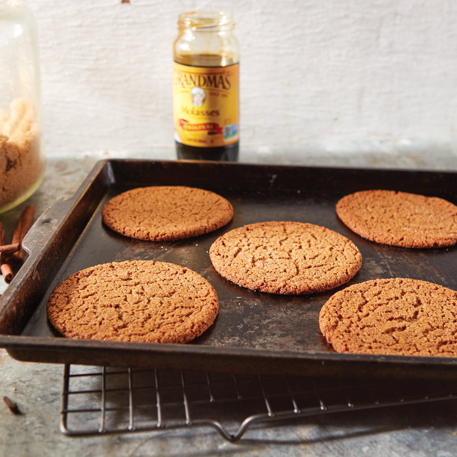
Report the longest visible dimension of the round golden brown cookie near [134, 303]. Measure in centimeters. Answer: Around 12.7 centimeters
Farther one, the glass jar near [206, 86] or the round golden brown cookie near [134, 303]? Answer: The glass jar
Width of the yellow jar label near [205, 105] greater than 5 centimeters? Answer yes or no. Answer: Yes
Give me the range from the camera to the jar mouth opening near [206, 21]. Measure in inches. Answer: Around 27.3 inches
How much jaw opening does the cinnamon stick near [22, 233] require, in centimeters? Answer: Around 1.2 centimeters
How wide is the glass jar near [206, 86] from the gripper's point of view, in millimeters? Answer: Around 63 millimeters
